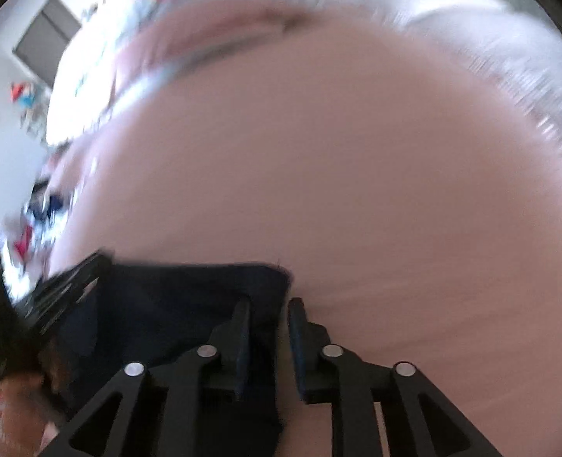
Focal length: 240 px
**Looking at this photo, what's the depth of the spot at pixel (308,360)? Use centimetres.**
8.0cm.

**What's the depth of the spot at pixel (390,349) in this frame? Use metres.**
0.156m.

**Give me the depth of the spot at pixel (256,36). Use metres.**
0.498m.

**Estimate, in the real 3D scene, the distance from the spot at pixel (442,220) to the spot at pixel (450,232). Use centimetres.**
1.4cm.

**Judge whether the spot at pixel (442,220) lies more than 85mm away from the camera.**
Yes.

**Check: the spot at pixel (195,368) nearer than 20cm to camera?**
Yes.

